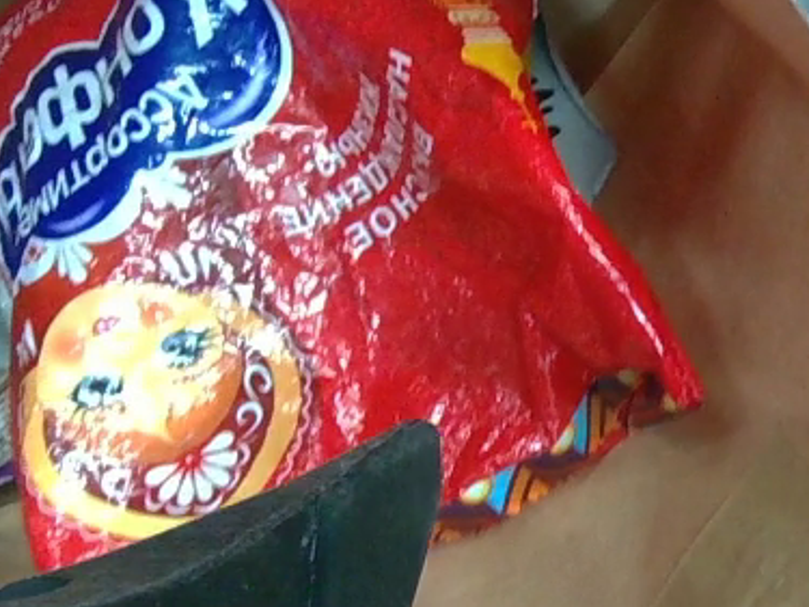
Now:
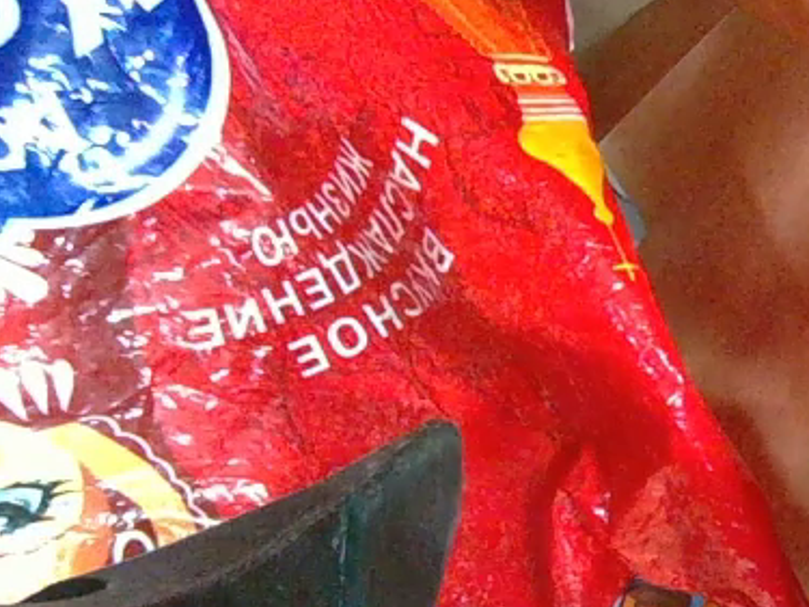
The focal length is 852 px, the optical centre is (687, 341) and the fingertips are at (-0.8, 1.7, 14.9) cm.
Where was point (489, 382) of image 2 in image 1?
[475, 238]
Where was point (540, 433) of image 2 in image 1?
[510, 268]
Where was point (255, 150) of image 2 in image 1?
[312, 97]
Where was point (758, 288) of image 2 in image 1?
[682, 165]
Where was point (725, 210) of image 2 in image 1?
[661, 119]
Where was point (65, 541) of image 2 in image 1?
[213, 372]
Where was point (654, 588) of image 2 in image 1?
[605, 376]
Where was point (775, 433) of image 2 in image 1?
[696, 264]
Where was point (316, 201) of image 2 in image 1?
[352, 127]
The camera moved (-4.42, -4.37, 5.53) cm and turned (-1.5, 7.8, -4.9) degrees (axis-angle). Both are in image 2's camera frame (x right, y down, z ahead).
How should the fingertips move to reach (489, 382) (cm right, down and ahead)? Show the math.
Match in image 1: (475, 238)
Lens distortion: small
With the camera's turn undone = (475, 238) rotated by (1.5, -7.8, 4.9) degrees = (357, 186)
Disparity in y = 186 - 382 = -196 px
Pixels from centre = 186 - 341 = -155 px
Depth = (focal length * move down - pixels from centre * move ahead) / disparity = (852 * (-4.37) - (-155) * 5.53) / (-196) = (-3723.24 - (-857.15)) / (-196) = -2866.09 / (-196) = 14.6 cm
Right of the camera = (x - centre x) * depth / focal length = (489 - 687) * 14.6 / 852 = -3.4 cm
Down from the camera = (y - centre y) * depth / focal length = (382 - 341) * 14.6 / 852 = 0.7 cm
Offset = (right, down, depth) - fingertips = (-3.4, 0.7, 14.6) - (-0.8, 1.7, 14.9) = (-2.6, -1.0, -0.3) cm
Is that point where the fingertips would close? maybe
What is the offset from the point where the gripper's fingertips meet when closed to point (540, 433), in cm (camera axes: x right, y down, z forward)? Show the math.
Match in image 1: (510, 268)
Lens distortion: small
With the camera's turn undone = (510, 268) rotated by (1.5, -7.8, 4.9) degrees = (392, 222)
Disparity in y = 222 - 433 = -211 px
Pixels from centre = 222 - 341 = -119 px
Depth = (focal length * move down - pixels from centre * move ahead) / disparity = (852 * (-4.37) - (-119) * 5.53) / (-211) = (-3723.24 - (-658.07)) / (-211) = -3065.17 / (-211) = 14.5 cm
Right of the camera = (x - centre x) * depth / focal length = (540 - 687) * 14.5 / 852 = -2.5 cm
Down from the camera = (y - centre y) * depth / focal length = (433 - 341) * 14.5 / 852 = 1.6 cm
Offset = (right, down, depth) - fingertips = (-2.5, 1.6, 14.5) - (-0.8, 1.7, 14.9) = (-1.7, -0.1, -0.4) cm
Is that point where the fingertips would close? yes
